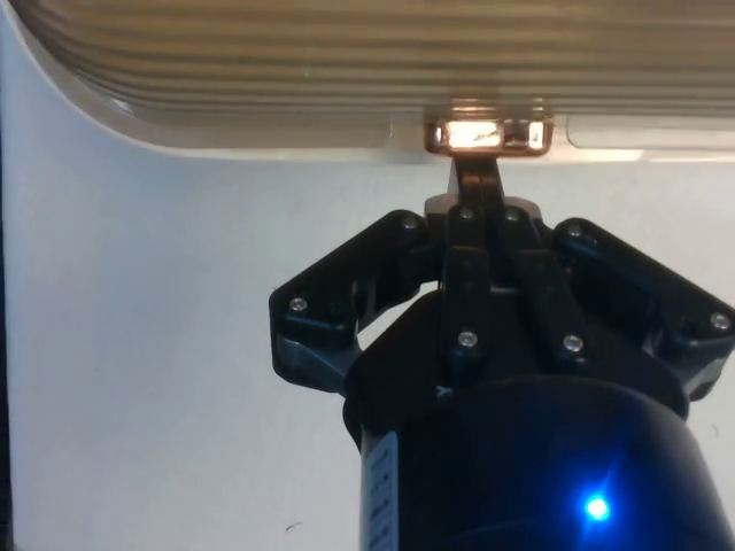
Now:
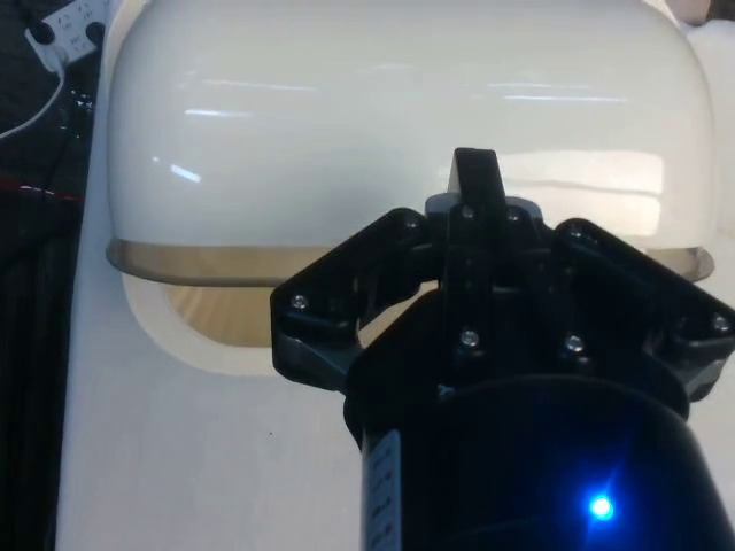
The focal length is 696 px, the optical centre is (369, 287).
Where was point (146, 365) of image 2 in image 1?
[102, 192]
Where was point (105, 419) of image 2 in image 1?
[54, 264]
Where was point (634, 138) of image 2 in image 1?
out of view
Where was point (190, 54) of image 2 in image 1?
out of view
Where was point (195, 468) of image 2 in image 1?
[177, 332]
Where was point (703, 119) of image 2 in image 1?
out of view
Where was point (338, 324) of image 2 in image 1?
moved
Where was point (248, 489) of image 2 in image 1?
[246, 360]
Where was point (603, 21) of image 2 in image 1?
out of view
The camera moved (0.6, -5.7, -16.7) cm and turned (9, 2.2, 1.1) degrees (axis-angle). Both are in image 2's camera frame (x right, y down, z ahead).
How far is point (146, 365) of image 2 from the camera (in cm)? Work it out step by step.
Same point in image 1: (102, 192)
Lens distortion: small
Without the rotation = (102, 192) rotated by (-9, -2.2, -1.1) degrees = (73, 307)
Disparity in x = 73 - 146 = -73 px
Pixels from centre = 73 - 369 = -296 px
Depth = (focal length * move right - pixels from centre * move ahead) / disparity = (696 * 0.6 - (-296) * (-16.7)) / (-73) = (417.6 - 4943.2) / (-73) = -4525.6 / (-73) = 62.0 cm
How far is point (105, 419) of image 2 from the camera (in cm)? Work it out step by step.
Same point in image 1: (54, 264)
Lens distortion: small
Without the rotation = (54, 264) rotated by (-9, -2.2, -1.1) degrees = (19, 381)
Disparity in x = 19 - 105 = -86 px
Pixels from centre = 19 - 369 = -350 px
Depth = (focal length * move right - pixels from centre * move ahead) / disparity = (696 * 0.6 - (-350) * (-16.7)) / (-86) = (417.6 - 5845) / (-86) = -5427.4 / (-86) = 63.1 cm
